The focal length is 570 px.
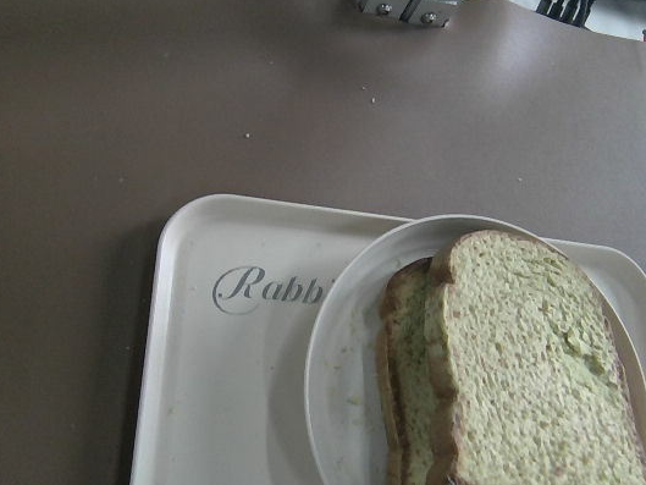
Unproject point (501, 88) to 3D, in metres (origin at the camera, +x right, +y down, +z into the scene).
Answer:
(0.124, -0.107, 0.398)

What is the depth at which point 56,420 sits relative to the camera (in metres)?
0.245

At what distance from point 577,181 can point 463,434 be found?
8.65 inches

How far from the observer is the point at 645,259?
1.240 ft

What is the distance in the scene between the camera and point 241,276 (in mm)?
291

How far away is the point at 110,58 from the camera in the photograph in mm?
318

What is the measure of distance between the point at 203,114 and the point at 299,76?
0.220 feet

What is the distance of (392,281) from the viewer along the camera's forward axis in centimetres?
30.5

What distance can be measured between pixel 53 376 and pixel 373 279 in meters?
0.165

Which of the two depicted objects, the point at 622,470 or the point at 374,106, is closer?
the point at 622,470

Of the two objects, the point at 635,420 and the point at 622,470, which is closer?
the point at 622,470

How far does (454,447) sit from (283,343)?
0.096m

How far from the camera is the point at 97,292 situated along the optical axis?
0.885 feet

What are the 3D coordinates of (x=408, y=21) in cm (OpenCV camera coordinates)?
(5.8, -15.0, 39.2)

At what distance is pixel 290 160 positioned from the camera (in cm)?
32.7

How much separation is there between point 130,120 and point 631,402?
320 millimetres

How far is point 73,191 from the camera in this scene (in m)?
0.284

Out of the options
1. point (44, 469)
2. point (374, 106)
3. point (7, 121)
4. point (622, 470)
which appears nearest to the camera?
point (44, 469)

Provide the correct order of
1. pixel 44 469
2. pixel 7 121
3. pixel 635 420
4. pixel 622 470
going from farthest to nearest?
pixel 635 420 > pixel 7 121 > pixel 622 470 > pixel 44 469

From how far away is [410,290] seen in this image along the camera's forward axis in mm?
296

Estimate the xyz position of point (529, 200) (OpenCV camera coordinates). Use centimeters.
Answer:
(13.3, -2.7, 36.8)

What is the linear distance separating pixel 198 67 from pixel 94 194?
99 millimetres

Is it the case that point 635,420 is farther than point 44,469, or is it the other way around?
point 635,420
